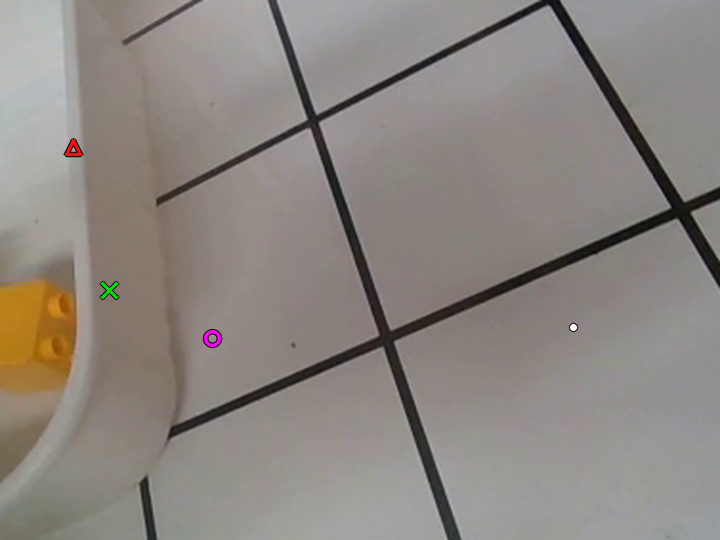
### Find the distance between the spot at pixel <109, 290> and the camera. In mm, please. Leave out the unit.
230

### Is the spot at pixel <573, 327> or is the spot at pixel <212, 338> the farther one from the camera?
spot at pixel <212, 338>

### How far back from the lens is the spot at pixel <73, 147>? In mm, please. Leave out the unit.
244

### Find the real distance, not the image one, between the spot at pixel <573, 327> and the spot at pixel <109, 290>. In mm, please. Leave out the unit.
142

